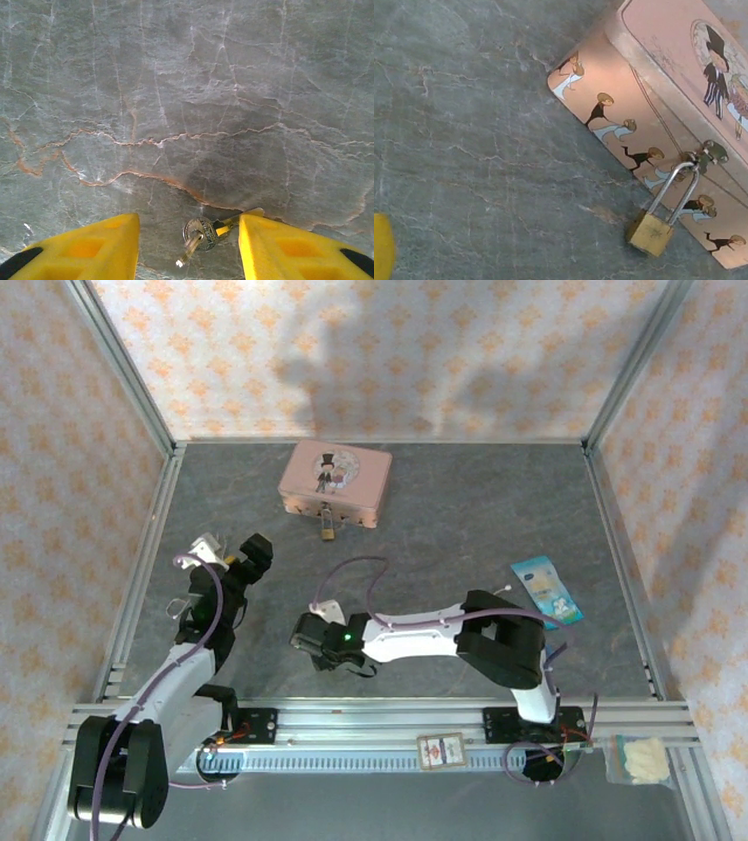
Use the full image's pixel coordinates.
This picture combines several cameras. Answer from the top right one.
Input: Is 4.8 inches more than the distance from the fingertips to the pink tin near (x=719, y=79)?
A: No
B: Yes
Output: A: No
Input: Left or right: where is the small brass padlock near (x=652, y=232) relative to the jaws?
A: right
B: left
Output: A: right
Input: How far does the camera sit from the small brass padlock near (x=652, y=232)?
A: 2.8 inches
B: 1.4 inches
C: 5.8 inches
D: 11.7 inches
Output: D: 11.7 inches
